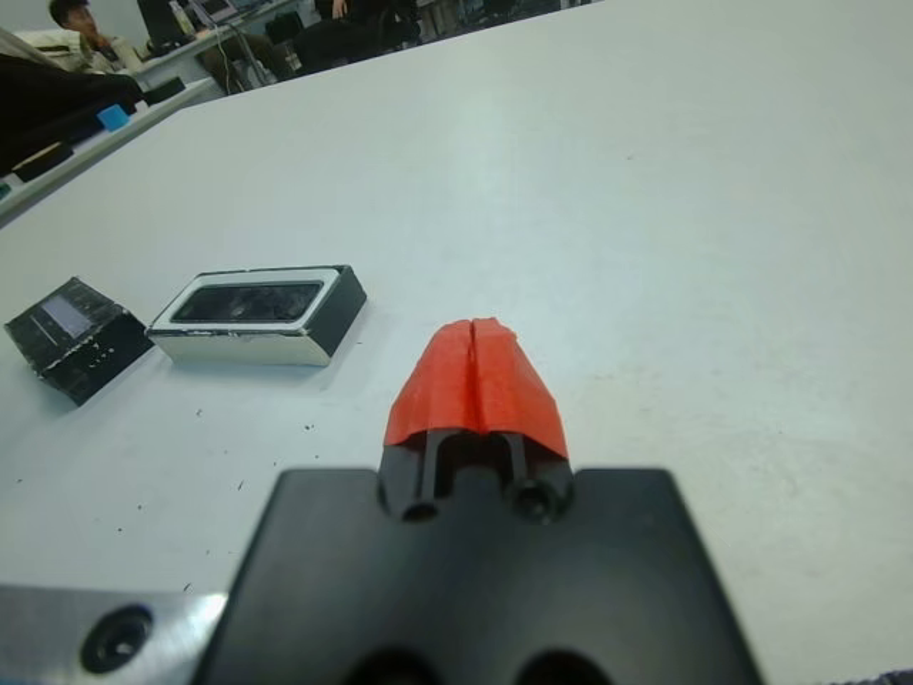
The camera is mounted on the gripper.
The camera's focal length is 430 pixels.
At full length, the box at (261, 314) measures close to 0.10 m.
